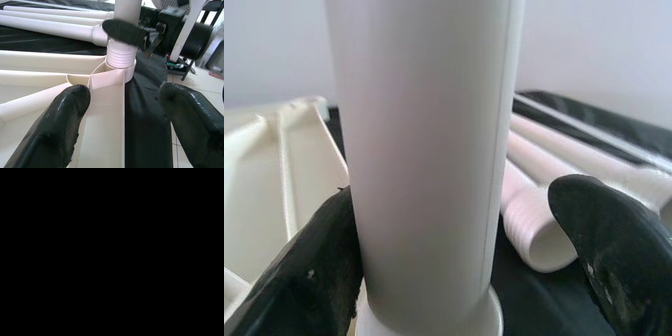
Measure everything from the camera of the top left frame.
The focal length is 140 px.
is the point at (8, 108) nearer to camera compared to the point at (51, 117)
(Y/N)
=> N
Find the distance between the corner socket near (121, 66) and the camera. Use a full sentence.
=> The corner socket near (121, 66) appears at a camera distance of 0.253 m.
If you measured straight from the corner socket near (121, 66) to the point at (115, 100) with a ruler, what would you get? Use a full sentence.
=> The point at (115, 100) lies at a distance from the corner socket near (121, 66) of about 0.060 m.
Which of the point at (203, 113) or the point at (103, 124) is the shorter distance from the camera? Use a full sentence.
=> Between the point at (203, 113) and the point at (103, 124), the lens is nearest to the point at (203, 113).
